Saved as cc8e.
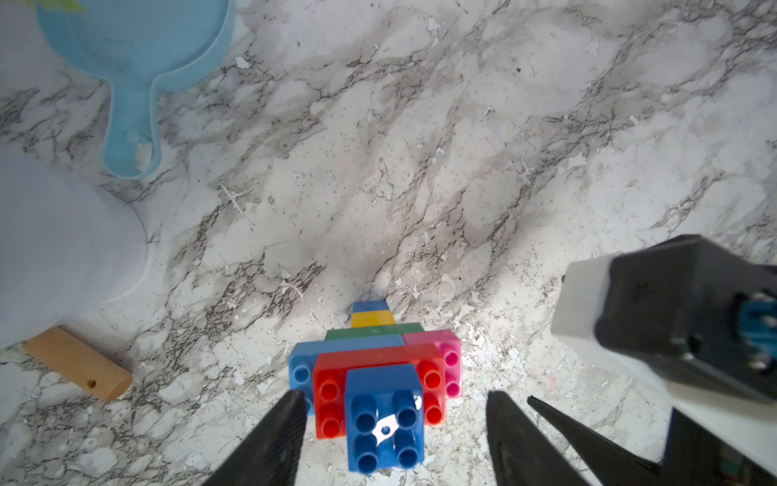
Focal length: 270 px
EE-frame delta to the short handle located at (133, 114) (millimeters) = left by 200 / up by 80 / forward by 170
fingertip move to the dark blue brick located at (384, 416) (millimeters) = left by 3 / down by 15 / forward by 5
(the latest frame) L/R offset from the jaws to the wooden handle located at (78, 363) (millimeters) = left by 255
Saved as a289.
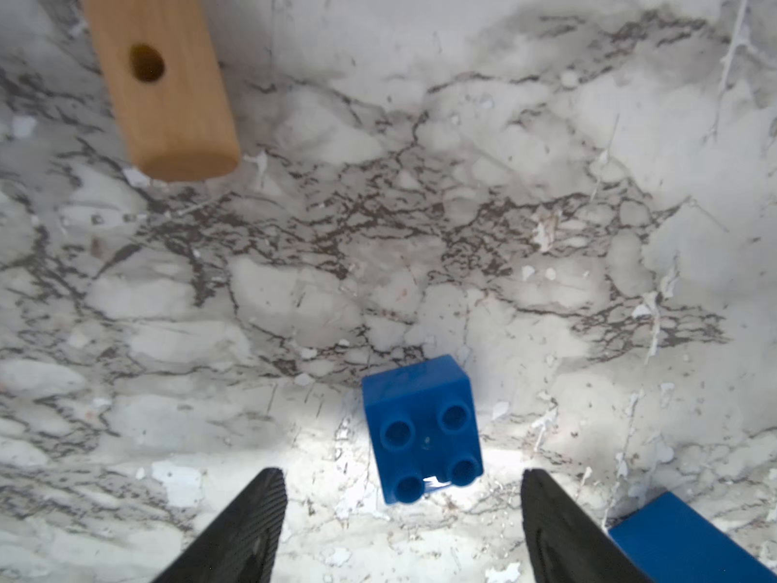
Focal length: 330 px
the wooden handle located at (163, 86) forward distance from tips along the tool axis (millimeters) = 16
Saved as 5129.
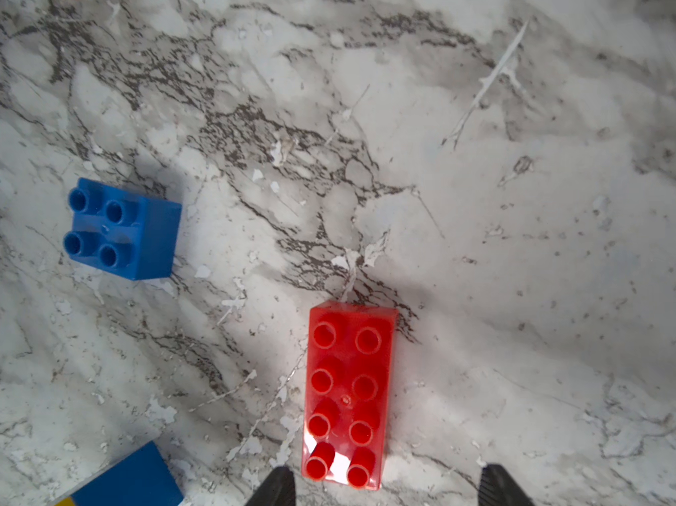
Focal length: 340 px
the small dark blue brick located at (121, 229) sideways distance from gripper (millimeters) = left by 103
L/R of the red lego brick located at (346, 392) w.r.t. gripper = left
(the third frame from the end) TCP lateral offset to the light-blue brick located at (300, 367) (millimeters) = left by 44
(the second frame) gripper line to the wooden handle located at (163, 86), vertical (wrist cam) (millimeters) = up by 94
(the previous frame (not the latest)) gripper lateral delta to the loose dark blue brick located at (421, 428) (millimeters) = right by 6
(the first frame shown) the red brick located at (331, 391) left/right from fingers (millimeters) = left by 26
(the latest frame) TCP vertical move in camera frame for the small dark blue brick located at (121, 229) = up
